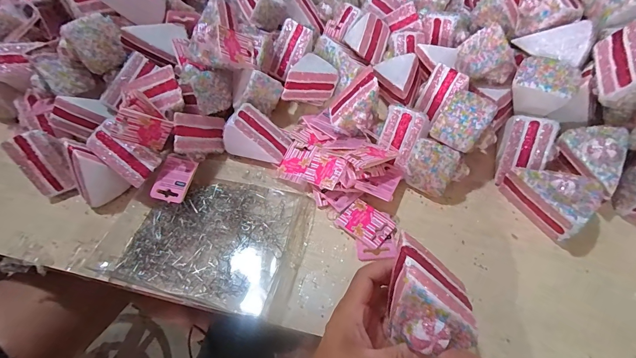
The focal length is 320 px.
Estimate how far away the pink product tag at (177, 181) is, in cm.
43.0
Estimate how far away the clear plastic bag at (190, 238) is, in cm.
41.8
